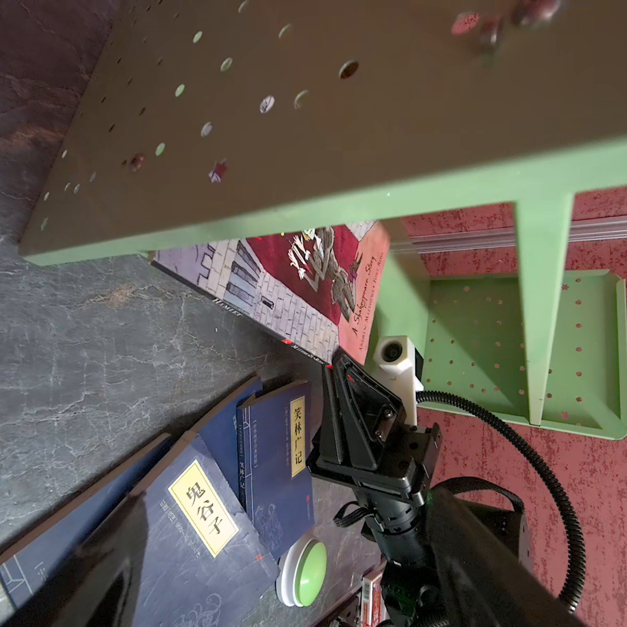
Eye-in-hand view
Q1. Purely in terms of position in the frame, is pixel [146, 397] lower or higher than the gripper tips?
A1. Higher.

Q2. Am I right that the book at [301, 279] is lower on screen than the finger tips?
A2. Nope.

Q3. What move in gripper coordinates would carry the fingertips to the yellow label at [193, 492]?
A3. 8.2 centimetres to the left, then 18.1 centimetres down, then 14.3 centimetres forward.

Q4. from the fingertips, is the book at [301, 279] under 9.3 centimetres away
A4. Nope.

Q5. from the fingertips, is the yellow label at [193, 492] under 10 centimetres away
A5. Nope.

